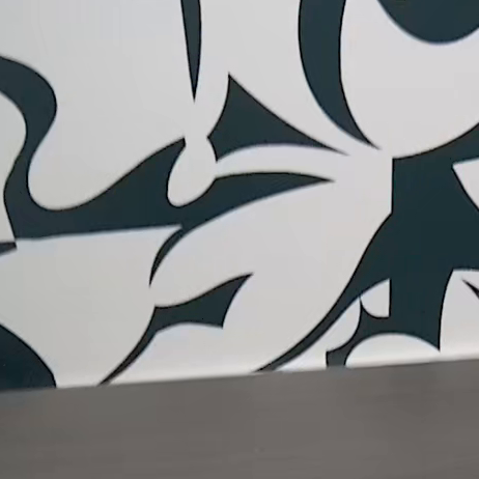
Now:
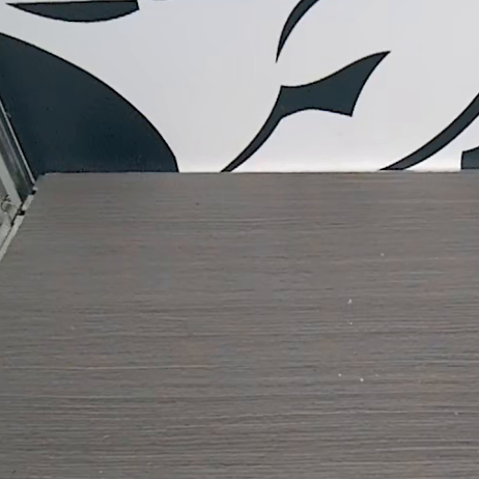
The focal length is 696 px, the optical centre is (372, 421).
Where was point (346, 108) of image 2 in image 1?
[216, 321]
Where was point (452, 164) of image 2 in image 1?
[317, 362]
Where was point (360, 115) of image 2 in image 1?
[229, 326]
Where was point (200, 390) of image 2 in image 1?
out of view
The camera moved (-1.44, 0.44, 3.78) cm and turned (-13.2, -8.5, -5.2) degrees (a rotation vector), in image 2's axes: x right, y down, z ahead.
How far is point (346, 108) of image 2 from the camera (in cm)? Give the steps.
Same point in image 1: (216, 321)
Lens distortion: small, but non-square pixels can throw off triangulation
Depth by eye ≈ 60.2 cm
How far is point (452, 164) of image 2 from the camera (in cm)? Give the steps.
Same point in image 1: (317, 362)
Lens distortion: small, but non-square pixels can throw off triangulation
Depth by eye ≈ 63.8 cm
